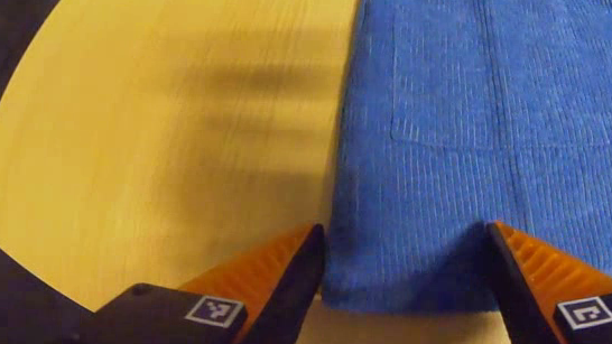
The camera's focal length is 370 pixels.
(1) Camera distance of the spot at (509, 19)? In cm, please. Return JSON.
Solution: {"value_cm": 17.3}
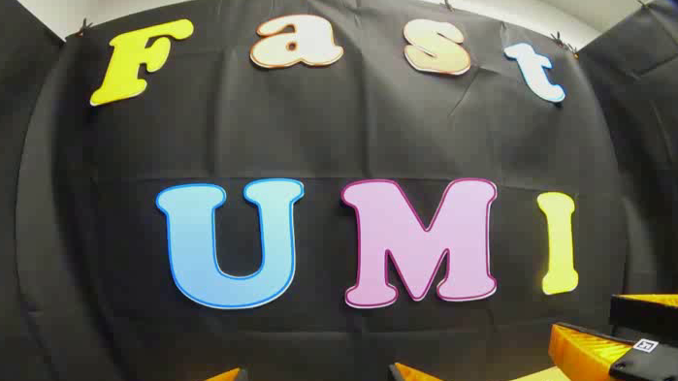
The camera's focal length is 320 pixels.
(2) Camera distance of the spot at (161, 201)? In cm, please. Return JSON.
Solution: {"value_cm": 63.6}
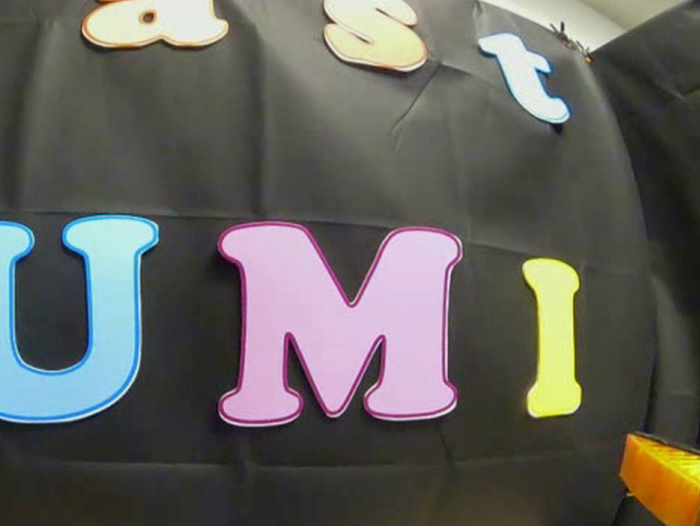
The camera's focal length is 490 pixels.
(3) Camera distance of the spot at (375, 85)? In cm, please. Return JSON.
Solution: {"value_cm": 78.0}
